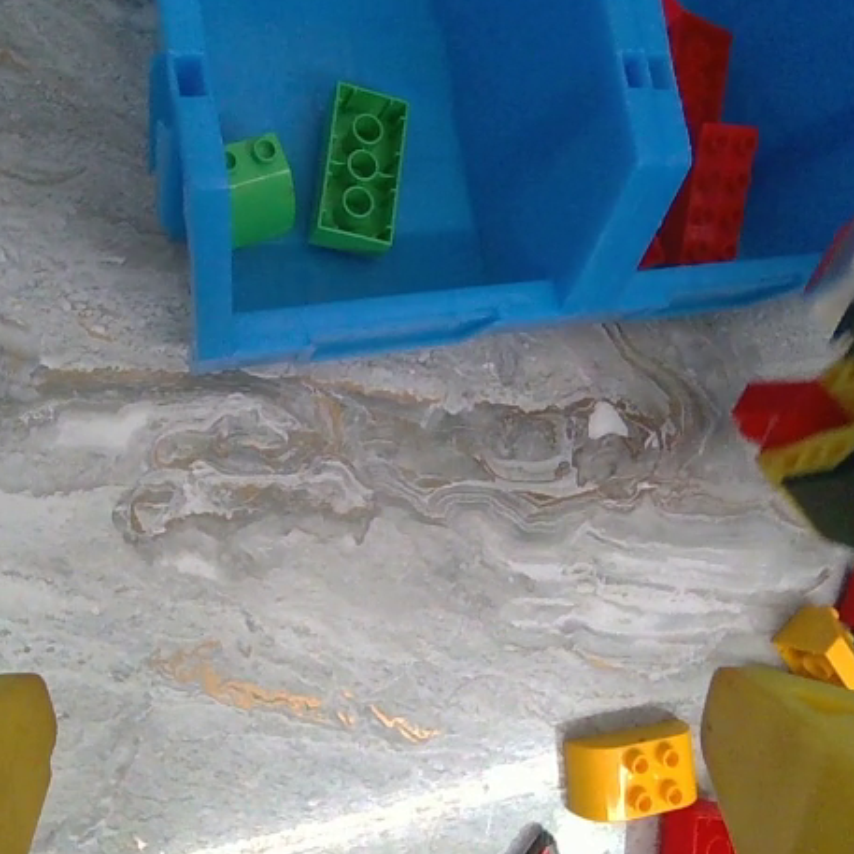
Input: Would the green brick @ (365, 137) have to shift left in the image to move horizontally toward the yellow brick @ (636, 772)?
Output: No
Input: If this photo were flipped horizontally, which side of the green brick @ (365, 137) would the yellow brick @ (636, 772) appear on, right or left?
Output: Left
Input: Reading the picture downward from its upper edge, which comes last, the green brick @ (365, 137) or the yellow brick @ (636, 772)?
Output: The yellow brick
